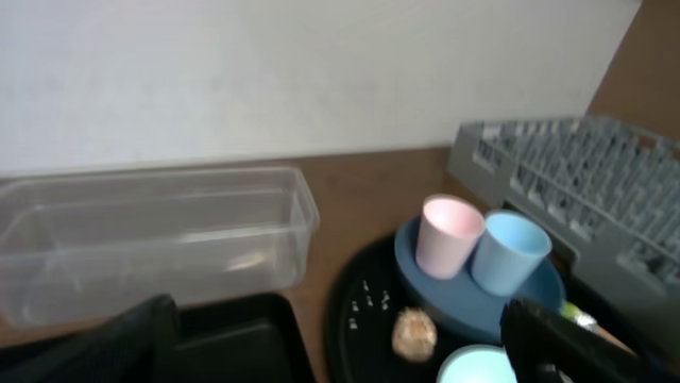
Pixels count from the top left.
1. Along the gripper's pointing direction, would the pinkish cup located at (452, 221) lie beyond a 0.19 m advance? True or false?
True.
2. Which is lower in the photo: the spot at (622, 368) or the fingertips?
In the photo, the spot at (622, 368) appears lower than the fingertips.
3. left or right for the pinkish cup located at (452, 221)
Easy: right.
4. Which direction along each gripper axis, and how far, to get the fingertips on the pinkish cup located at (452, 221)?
It's 0.142 m to the right, 0.160 m down and 0.314 m forward.
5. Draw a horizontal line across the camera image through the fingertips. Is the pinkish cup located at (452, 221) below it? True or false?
False.
